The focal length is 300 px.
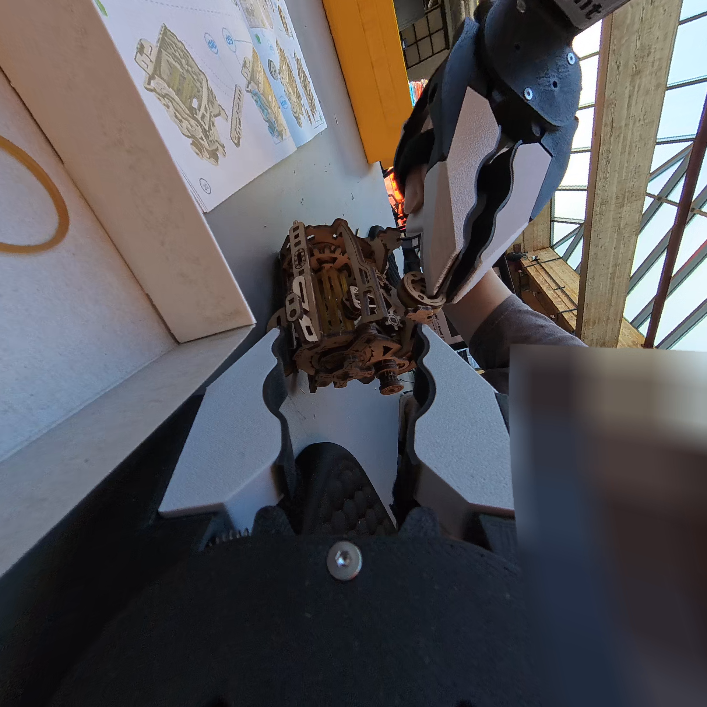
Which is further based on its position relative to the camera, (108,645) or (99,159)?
(99,159)

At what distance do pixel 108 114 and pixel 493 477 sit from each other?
127 millimetres

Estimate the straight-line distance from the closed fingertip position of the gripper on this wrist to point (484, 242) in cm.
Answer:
8.2

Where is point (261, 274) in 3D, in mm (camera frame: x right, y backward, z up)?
(-51, -164, 44)

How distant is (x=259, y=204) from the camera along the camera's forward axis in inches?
6.91

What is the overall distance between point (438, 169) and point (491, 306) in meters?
0.334

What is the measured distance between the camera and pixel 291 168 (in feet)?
0.752

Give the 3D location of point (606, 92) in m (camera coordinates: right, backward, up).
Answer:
(2.793, -3.273, 2.874)

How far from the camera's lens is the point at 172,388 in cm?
7.5

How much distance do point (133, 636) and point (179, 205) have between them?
0.091 m

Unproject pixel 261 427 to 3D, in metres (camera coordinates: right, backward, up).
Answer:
(-0.025, -0.080, -0.020)

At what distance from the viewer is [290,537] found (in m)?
0.054

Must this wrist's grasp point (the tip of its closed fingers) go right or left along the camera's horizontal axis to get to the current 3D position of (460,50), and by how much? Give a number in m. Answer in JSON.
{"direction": "right", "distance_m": 0.053}

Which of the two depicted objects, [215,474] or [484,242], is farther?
[484,242]

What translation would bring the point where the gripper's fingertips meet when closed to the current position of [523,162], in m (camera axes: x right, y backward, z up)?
(0.092, -0.008, 0.089)

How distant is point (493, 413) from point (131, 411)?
92mm

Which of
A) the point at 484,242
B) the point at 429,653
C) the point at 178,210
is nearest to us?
the point at 429,653

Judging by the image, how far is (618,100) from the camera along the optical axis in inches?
129.64

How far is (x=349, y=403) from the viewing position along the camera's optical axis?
0.252m

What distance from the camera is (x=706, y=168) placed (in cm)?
399.2

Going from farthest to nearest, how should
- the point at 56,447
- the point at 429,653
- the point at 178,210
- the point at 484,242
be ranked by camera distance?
the point at 484,242 > the point at 178,210 > the point at 56,447 > the point at 429,653

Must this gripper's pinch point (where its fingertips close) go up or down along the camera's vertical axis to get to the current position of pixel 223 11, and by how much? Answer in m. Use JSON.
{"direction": "up", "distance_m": 0.175}

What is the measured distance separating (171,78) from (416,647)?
0.198 meters

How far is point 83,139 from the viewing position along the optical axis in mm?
77

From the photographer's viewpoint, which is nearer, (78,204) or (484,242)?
(78,204)

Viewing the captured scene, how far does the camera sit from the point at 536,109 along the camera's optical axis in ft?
0.517
